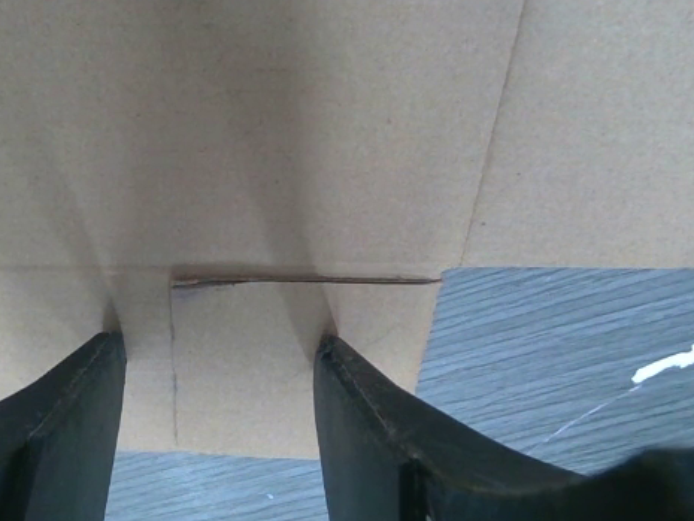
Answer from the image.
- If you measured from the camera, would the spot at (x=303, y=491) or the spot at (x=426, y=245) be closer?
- The spot at (x=426, y=245).
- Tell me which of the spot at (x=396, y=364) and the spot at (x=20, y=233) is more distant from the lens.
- The spot at (x=396, y=364).
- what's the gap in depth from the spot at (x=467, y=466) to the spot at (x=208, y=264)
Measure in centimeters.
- 5.3 centimeters.
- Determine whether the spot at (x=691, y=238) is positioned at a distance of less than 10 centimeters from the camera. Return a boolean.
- False
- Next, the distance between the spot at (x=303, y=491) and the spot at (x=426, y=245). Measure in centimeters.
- 8.5 centimeters.
